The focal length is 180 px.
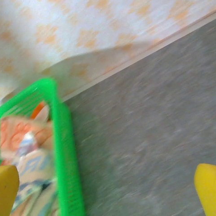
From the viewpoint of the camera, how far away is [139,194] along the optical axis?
0.283 m

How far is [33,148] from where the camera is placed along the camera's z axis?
336 mm

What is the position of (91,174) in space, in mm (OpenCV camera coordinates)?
(-32, 131, 343)

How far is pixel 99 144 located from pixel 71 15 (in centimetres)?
28.1

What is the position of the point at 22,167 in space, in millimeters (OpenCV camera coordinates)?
(-156, 109, 319)

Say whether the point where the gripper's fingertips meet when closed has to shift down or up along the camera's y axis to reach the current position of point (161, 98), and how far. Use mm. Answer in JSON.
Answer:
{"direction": "up", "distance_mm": 53}

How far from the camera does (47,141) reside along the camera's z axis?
0.389 m

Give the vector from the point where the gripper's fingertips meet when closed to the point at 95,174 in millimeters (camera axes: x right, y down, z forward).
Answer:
(-23, 94, 246)

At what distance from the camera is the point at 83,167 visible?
36.1 centimetres

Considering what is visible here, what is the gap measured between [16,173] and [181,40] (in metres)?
0.422

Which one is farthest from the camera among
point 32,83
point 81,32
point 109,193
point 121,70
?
point 32,83

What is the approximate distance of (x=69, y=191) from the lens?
10.83 inches

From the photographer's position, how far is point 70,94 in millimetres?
516

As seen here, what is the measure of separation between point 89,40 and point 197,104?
0.278 m

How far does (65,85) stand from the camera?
514 mm

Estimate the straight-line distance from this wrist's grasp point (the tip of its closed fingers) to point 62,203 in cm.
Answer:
18.5

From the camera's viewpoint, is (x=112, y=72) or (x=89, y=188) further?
(x=112, y=72)

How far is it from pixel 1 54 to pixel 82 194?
36.4 cm

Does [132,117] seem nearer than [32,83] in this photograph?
Yes

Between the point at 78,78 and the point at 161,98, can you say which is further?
the point at 78,78

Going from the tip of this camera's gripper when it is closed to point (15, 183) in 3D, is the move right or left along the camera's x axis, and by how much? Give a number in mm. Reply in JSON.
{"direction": "left", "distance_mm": 48}

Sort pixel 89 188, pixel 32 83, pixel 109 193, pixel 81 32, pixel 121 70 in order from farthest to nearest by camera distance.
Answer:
pixel 32 83 → pixel 121 70 → pixel 81 32 → pixel 89 188 → pixel 109 193

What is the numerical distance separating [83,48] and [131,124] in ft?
0.736

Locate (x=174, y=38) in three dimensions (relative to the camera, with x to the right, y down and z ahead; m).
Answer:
(0.162, -0.169, 0.426)

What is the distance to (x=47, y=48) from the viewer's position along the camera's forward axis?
42.0 centimetres

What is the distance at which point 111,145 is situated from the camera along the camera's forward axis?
35.4cm

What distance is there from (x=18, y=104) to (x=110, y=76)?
0.847ft
